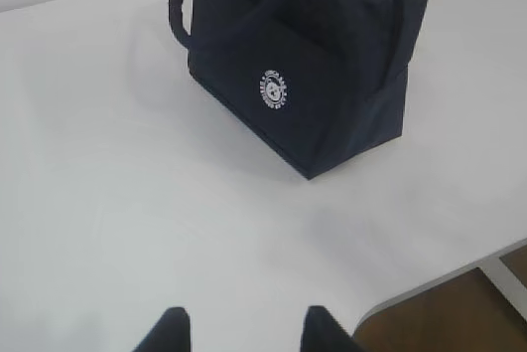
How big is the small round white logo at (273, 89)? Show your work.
Actual size: about 3.5 cm
Endpoints: (273, 71), (273, 108)
Size in pixels = 108 - 71 = 37 px
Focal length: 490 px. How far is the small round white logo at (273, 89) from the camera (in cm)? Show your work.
Distance = focal length * actual size / size in pixels = 490 * 3.5 / 37 = 46.4 cm
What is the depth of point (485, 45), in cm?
60.8
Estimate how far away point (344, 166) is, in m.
0.483
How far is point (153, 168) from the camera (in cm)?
48.4
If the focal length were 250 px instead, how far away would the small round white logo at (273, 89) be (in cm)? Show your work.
Distance = focal length * actual size / size in pixels = 250 * 3.5 / 37 = 23.6 cm
